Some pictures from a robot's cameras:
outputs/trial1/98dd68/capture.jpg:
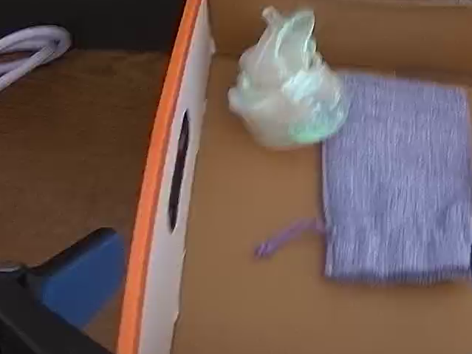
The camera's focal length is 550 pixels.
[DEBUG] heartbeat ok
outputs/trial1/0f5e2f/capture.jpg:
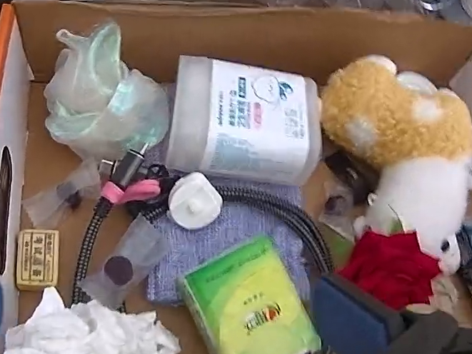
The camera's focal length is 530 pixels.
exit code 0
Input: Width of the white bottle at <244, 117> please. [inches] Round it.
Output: 3 in.
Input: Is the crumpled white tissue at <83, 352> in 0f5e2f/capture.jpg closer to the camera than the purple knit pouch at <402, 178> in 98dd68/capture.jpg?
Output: Yes.
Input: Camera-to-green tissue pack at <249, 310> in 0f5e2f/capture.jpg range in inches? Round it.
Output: 10 in.
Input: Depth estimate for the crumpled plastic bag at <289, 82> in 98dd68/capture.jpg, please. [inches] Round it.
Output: 12 in.
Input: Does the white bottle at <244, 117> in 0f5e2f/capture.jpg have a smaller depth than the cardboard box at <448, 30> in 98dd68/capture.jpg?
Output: Yes.
